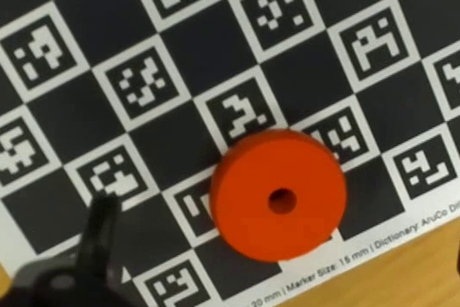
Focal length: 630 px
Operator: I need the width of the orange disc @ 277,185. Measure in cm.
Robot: Around 3.6 cm, I'd say.
